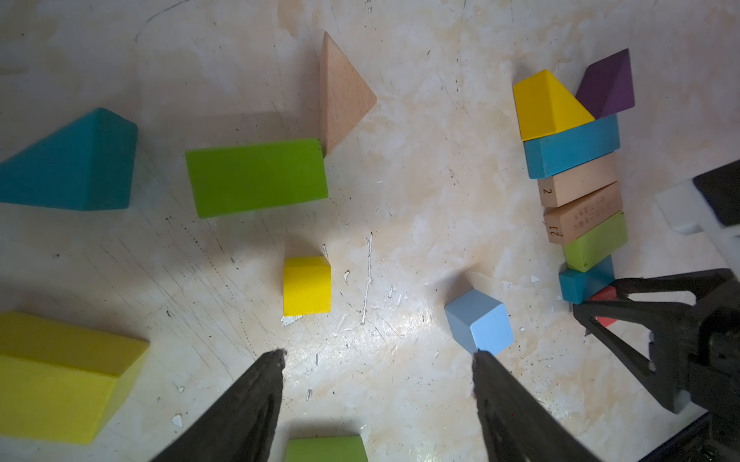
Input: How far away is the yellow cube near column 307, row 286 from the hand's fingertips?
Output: Something like 5.7 cm.
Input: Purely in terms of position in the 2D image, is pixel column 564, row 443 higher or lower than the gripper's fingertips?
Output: Pixel column 564, row 443 is lower in the 2D image.
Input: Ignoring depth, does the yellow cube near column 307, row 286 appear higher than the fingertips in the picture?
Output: Yes.
